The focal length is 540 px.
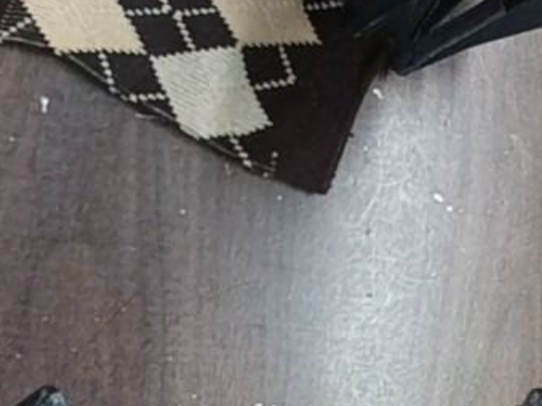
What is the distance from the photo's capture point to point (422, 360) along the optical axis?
0.701ft

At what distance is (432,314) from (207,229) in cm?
9.9

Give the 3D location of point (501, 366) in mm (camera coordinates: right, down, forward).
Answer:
(103, 76, 223)

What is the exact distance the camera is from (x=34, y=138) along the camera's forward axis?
0.18 meters

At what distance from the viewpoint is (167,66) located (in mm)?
191

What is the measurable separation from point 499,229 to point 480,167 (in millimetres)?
29

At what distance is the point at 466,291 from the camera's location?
22.0 centimetres

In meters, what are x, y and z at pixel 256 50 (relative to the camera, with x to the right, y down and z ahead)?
(-0.006, -0.058, 0.200)

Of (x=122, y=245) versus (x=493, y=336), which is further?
(x=493, y=336)

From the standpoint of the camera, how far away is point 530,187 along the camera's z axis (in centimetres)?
23.1

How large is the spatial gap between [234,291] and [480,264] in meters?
0.11

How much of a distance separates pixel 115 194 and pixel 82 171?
1.5 centimetres

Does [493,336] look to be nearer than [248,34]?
No

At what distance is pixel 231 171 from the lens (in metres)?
0.20

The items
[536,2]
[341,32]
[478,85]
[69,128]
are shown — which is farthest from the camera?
[478,85]

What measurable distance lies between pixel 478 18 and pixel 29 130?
17.0cm

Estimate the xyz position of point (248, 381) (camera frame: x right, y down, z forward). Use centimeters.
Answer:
(-0.9, 6.7, 19.7)

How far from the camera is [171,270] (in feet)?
0.63

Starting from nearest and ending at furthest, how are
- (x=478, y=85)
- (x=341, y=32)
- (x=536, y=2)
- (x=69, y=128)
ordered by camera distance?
(x=536, y=2), (x=69, y=128), (x=341, y=32), (x=478, y=85)

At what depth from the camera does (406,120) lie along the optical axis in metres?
0.22

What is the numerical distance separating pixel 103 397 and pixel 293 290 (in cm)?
8.2

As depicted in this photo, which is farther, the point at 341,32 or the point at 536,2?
the point at 341,32

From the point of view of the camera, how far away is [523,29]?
172mm
